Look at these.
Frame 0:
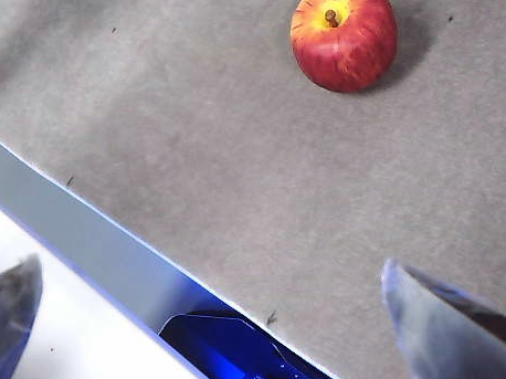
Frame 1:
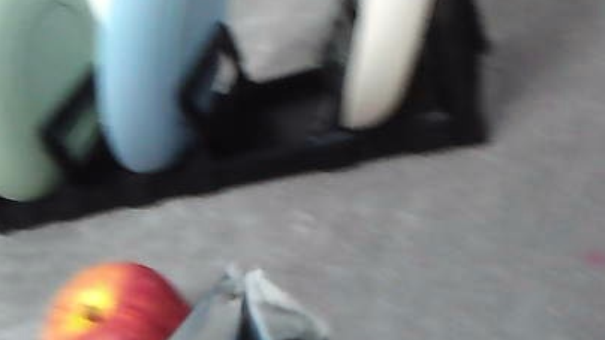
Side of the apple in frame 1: left.
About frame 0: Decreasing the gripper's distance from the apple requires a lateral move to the right.
